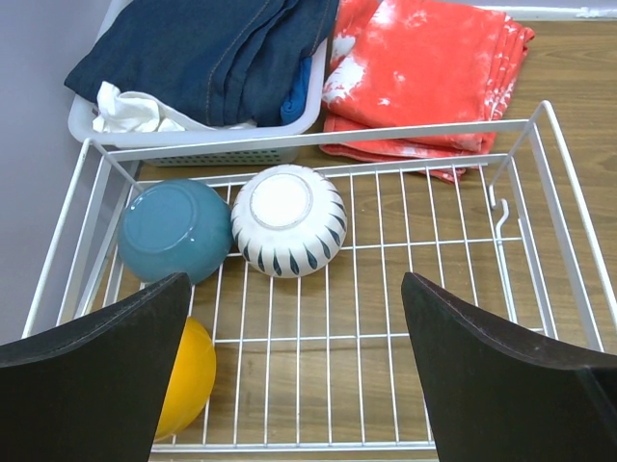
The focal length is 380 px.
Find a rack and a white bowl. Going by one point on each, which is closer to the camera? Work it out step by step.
Rack: pixel (318, 374), depth: about 36.4 cm
White bowl: pixel (287, 214), depth: about 32.5 cm
Depths: 32.5 < 36.4
Answer: white bowl
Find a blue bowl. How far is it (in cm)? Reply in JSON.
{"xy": [174, 230], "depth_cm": 34.1}
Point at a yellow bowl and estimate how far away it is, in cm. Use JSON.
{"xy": [191, 382], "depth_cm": 30.0}
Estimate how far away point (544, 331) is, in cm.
35.6
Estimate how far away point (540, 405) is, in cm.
6.0
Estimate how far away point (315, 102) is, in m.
0.365
